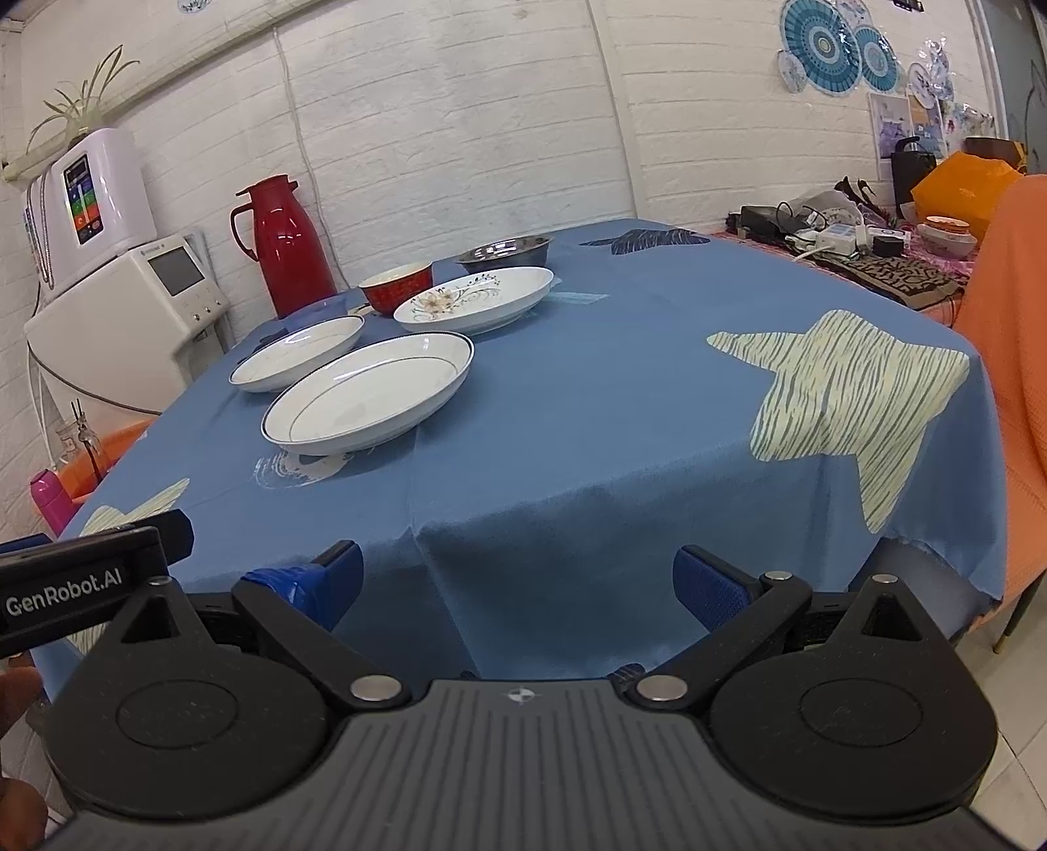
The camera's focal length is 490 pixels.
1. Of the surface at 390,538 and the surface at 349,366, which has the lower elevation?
The surface at 390,538.
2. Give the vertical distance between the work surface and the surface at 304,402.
1.5 cm.
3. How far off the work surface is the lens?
15.6 cm.
